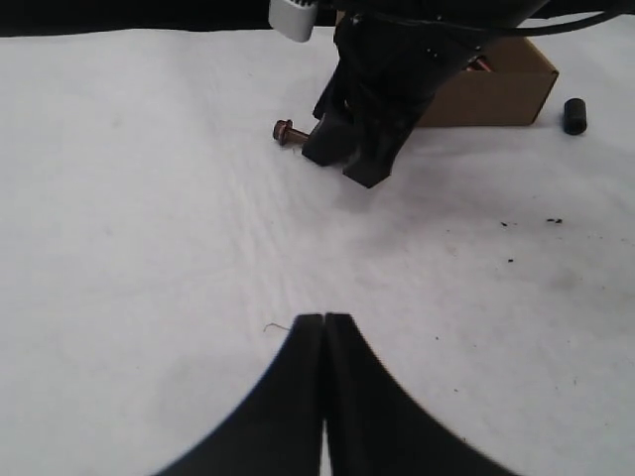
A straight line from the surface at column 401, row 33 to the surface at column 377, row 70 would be 1.1 inches long.
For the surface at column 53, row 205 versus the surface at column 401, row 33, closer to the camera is the surface at column 401, row 33.
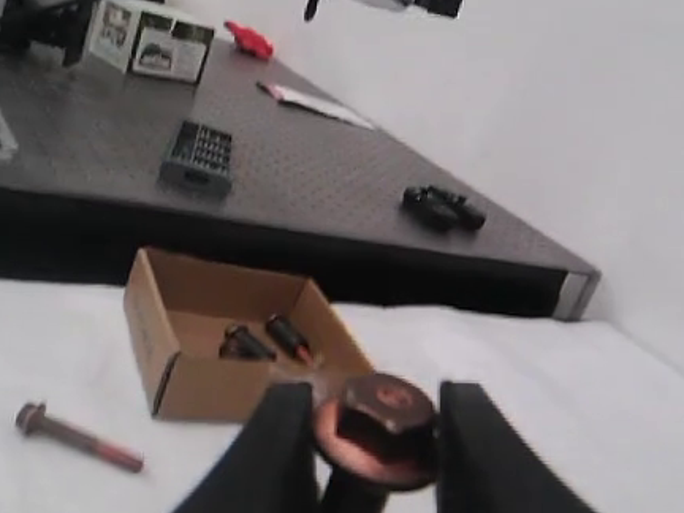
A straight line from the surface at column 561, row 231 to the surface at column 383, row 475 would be 41.8 inches long.
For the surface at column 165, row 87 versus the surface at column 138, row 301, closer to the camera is the surface at column 138, row 301.
